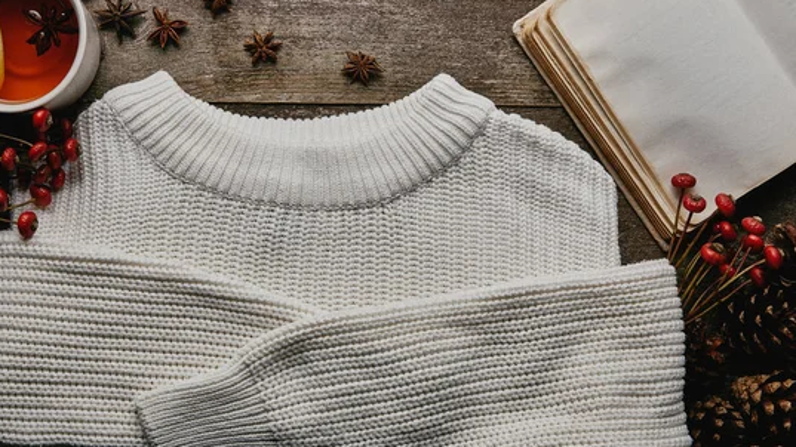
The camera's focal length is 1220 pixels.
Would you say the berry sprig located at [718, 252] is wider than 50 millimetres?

Yes.

